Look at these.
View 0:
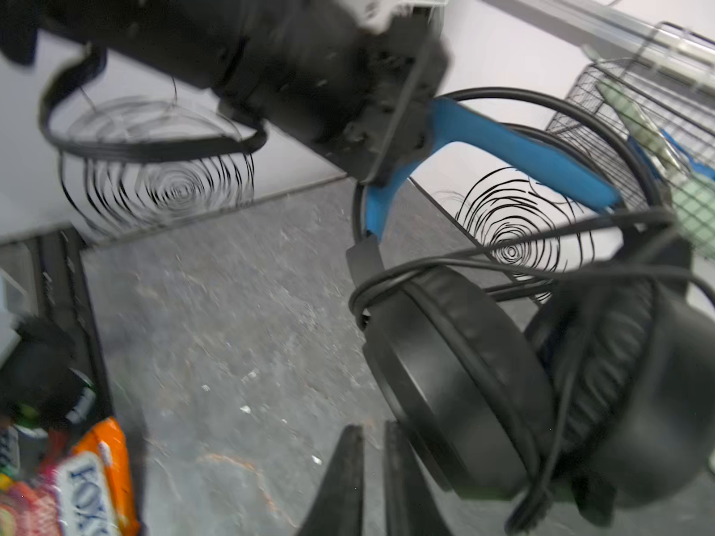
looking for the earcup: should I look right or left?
Right

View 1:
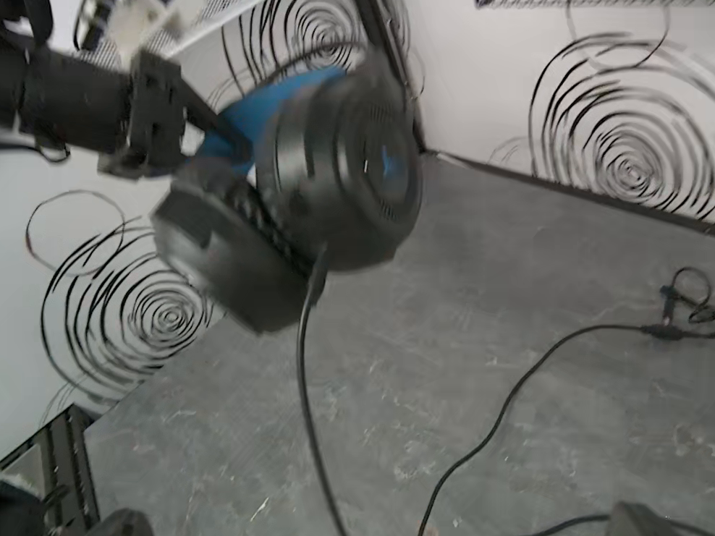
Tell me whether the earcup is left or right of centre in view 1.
Left

